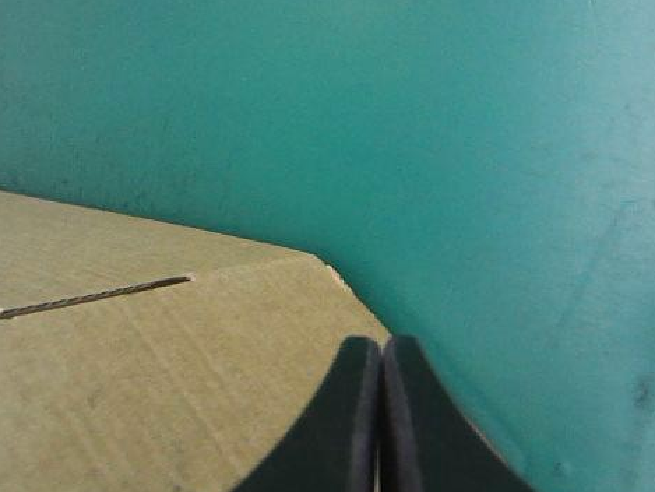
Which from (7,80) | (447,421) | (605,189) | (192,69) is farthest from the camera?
(7,80)

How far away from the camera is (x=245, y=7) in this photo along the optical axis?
31.1 centimetres

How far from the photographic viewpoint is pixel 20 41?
1.336ft

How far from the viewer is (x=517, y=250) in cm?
23.8

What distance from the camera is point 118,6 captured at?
1.181 feet

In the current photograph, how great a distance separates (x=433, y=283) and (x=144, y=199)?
163mm

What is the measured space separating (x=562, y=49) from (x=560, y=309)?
88 mm

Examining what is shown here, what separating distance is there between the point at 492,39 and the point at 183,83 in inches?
6.15

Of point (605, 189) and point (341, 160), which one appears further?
point (341, 160)

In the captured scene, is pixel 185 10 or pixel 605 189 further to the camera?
pixel 185 10

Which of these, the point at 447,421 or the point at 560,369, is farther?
the point at 560,369

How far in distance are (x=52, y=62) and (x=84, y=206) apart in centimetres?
8.6

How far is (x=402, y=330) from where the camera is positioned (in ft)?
0.867

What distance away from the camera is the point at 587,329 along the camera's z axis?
8.83 inches

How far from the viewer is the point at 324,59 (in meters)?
0.286

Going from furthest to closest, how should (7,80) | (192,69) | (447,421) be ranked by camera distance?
(7,80)
(192,69)
(447,421)

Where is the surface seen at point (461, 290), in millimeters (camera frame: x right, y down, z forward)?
(49, 16, 250)

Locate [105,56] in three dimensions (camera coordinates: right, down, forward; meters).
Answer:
(-0.115, -0.099, 0.365)

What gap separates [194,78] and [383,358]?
0.818 feet

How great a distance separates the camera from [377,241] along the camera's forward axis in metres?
0.271

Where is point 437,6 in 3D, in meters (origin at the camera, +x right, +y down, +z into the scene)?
(0.042, -0.091, 0.255)

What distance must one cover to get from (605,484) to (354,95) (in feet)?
0.548

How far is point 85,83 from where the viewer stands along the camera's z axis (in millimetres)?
373
